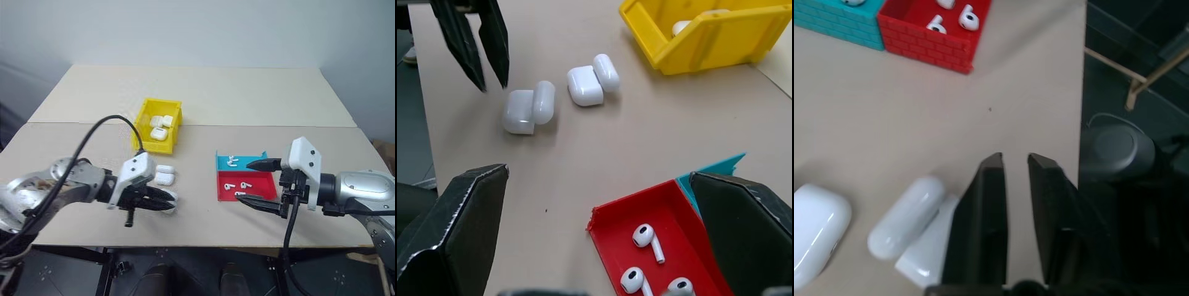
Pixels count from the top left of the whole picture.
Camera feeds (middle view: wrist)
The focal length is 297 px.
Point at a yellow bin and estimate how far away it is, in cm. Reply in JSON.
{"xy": [717, 24], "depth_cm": 29.7}
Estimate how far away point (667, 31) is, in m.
0.40
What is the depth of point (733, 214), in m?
0.08
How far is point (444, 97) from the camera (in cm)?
30.5
